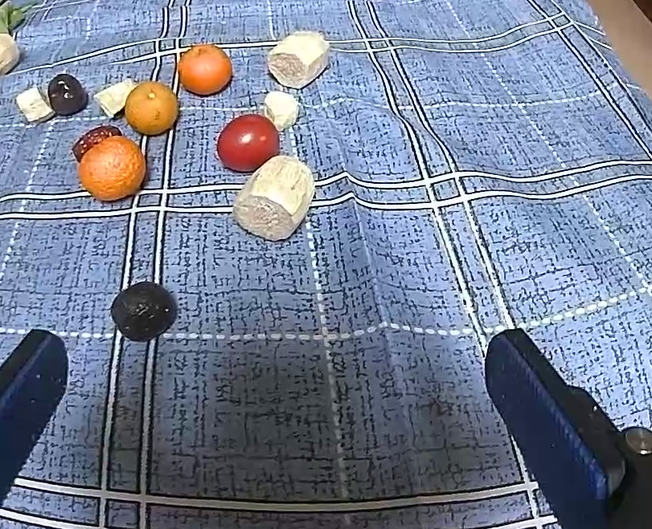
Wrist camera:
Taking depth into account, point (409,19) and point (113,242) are 29 centimetres apart.
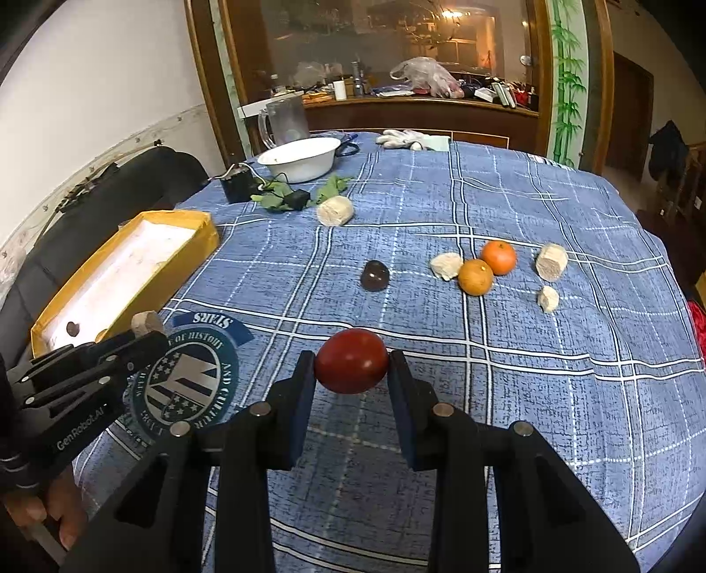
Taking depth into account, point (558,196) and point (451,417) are 45 centimetres apart.
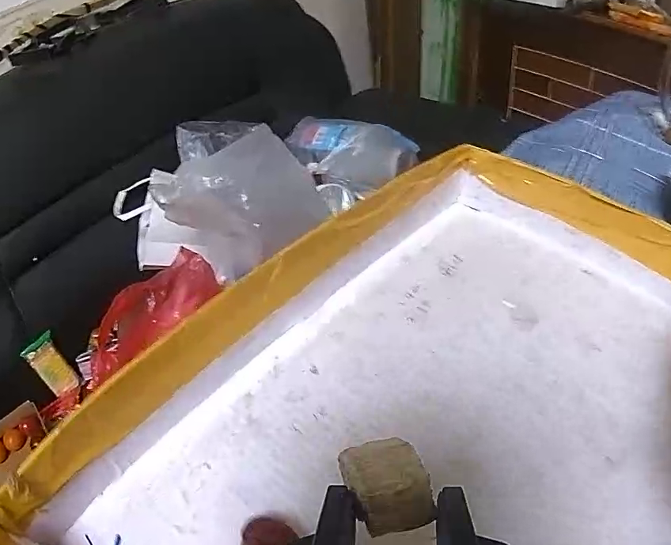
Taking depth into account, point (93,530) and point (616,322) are 26 centimetres apart.
